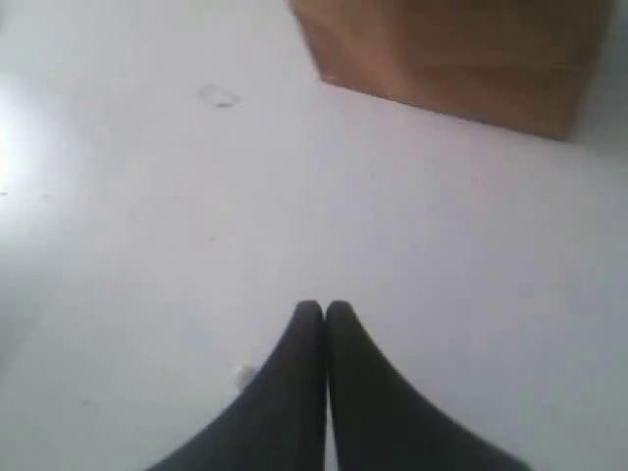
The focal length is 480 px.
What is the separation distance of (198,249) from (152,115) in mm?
172

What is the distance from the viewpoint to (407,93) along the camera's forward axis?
39.8 centimetres

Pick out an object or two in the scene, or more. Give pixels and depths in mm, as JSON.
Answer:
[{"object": "bag", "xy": [461, 50], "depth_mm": 324}]

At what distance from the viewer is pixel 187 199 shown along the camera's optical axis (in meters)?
0.429

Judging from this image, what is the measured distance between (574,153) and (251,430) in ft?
1.172

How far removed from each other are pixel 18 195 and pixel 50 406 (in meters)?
0.224

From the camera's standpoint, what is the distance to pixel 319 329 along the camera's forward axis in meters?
0.101

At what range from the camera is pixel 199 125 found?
46.9 centimetres

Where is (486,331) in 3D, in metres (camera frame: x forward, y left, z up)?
(0.314, -0.112, -0.076)

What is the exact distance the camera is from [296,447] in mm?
62

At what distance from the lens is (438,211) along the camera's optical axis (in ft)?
1.184

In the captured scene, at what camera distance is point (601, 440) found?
271 millimetres

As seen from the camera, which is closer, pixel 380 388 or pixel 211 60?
pixel 380 388

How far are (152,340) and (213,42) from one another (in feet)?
1.039

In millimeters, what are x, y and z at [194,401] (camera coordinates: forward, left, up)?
(344, 83, -133)

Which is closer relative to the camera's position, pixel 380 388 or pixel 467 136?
pixel 380 388

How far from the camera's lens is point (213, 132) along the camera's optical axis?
0.459 metres

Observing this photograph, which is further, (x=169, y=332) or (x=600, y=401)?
(x=169, y=332)
